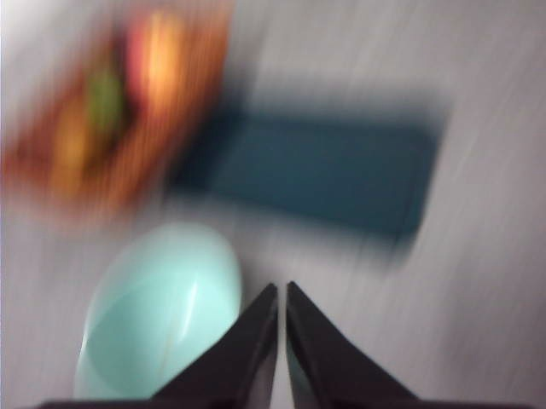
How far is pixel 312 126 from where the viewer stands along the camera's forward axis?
428mm

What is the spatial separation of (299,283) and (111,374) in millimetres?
159

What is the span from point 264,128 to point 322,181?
0.108m

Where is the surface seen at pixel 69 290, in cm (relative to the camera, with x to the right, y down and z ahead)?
(-20.6, 8.6, 37.9)

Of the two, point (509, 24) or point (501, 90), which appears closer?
point (501, 90)

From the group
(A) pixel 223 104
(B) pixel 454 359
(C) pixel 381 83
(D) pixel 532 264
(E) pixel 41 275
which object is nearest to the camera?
(B) pixel 454 359

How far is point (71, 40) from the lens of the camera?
0.663 meters

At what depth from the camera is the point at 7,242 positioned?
0.435m

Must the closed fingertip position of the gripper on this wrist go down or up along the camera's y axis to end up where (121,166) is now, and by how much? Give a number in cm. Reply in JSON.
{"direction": "up", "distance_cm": 6.4}

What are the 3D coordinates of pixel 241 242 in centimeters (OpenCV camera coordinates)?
(-3.6, 3.7, 36.7)

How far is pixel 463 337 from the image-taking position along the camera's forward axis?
10.96 inches

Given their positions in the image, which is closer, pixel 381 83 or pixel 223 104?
pixel 381 83

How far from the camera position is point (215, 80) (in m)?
0.492

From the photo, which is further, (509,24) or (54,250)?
(509,24)

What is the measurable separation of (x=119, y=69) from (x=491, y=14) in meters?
0.453

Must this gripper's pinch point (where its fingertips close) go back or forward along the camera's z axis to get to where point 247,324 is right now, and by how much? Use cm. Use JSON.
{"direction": "back", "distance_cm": 3.0}

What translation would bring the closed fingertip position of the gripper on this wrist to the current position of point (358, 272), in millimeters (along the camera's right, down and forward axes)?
(65, 28, 200)

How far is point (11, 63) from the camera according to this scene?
670 millimetres

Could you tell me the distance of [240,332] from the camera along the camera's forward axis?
89 millimetres

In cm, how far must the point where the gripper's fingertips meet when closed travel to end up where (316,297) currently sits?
20.4

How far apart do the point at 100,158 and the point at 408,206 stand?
328mm

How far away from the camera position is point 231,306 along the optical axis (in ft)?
1.064

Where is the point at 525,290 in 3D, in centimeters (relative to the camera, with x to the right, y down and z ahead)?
(18.2, 6.5, 28.6)

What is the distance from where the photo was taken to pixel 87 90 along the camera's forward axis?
458 millimetres

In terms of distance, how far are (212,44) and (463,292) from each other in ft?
1.182

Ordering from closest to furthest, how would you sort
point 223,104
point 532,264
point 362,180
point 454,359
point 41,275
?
point 454,359, point 532,264, point 362,180, point 41,275, point 223,104

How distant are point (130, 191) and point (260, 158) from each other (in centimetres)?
13.8
